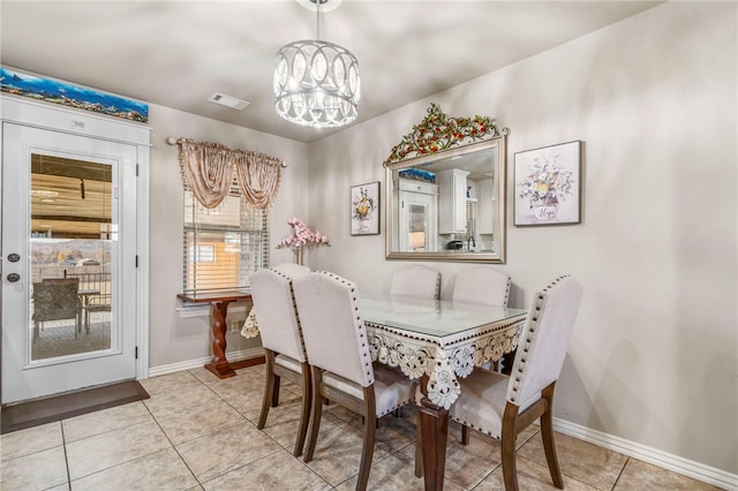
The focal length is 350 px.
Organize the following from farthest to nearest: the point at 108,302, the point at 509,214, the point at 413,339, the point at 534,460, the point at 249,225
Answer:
the point at 249,225 > the point at 108,302 > the point at 509,214 > the point at 534,460 > the point at 413,339

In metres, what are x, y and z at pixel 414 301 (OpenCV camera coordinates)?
(0.34, 0.41, 2.61)

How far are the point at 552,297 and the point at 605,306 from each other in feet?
3.40

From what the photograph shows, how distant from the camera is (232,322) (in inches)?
152

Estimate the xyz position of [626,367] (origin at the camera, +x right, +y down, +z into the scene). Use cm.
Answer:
(153, 72, 210)

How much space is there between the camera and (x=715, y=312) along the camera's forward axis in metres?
1.82

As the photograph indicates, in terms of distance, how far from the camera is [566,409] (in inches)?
91.6

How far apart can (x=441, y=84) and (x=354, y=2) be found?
1.18m

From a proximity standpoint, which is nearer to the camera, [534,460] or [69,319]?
[534,460]

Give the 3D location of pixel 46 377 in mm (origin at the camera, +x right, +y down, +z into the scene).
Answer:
(-2588, 1060, 2828)

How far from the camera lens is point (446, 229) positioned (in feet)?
9.82

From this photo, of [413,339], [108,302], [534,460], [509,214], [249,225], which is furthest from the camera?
[249,225]

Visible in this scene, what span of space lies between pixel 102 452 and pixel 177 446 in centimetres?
41

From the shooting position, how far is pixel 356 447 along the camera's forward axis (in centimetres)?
212

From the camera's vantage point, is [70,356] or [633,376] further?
[70,356]

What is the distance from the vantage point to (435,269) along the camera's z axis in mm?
3092

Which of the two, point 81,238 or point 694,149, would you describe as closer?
point 694,149

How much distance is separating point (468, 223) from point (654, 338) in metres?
1.37

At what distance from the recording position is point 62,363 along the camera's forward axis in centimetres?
290

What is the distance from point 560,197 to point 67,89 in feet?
12.9

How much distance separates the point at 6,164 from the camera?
2.67m

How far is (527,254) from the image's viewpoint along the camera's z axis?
251 centimetres

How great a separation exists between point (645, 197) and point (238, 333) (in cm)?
379
